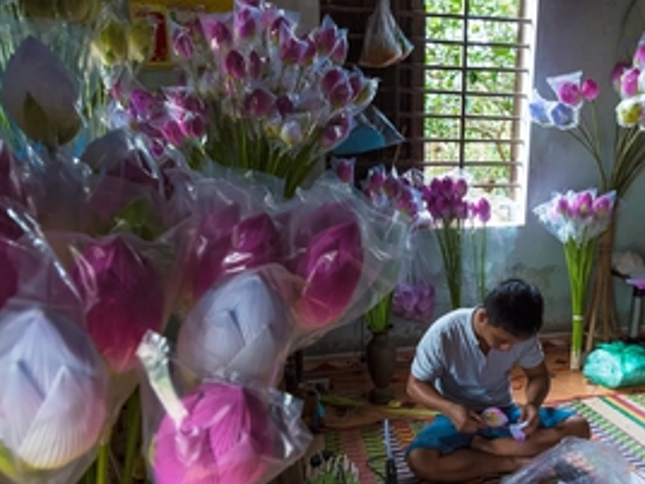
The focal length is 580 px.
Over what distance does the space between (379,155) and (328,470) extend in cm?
182

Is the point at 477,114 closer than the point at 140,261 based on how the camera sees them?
No

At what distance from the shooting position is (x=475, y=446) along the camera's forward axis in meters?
1.81

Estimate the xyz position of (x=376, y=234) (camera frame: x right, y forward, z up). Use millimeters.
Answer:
(57, 572, 3)

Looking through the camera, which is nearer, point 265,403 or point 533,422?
point 265,403

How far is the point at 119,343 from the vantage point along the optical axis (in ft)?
1.31

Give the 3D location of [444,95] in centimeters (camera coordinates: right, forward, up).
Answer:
(67, 313, 74)

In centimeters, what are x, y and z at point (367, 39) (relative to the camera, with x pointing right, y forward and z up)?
(23, 272, 85)

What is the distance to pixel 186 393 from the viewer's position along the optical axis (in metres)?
0.40

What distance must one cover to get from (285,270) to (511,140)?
9.81ft

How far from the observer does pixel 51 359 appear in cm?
32

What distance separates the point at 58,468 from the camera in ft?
1.14

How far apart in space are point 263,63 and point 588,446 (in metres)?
1.34

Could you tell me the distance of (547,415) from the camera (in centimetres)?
191

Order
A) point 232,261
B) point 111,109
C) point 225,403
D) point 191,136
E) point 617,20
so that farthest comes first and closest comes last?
point 617,20, point 191,136, point 111,109, point 232,261, point 225,403

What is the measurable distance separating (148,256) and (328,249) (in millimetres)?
126

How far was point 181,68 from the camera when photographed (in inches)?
61.1

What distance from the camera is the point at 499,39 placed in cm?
313

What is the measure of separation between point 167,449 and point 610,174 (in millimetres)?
3219

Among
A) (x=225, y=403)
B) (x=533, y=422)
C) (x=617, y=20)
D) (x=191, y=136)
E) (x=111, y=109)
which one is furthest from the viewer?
(x=617, y=20)

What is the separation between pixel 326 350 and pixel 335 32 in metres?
1.87

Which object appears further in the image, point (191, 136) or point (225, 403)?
point (191, 136)

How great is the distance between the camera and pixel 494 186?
10.5ft
